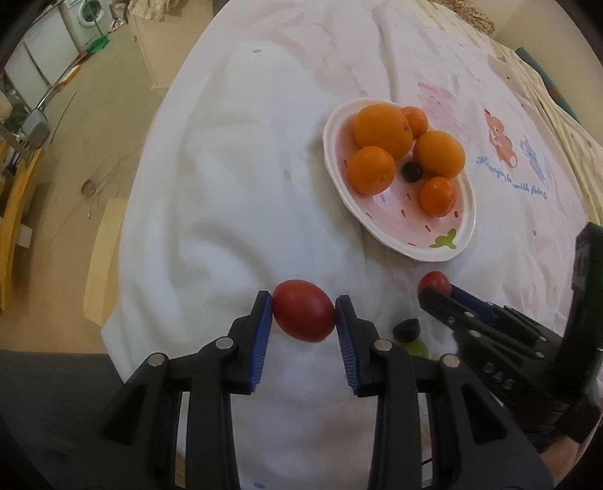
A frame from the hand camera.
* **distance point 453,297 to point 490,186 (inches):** 9
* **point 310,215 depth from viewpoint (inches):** 7
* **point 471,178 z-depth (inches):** 10
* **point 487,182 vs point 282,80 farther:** point 487,182
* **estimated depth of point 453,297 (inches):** 6
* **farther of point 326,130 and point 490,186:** point 490,186
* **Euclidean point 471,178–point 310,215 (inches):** 10
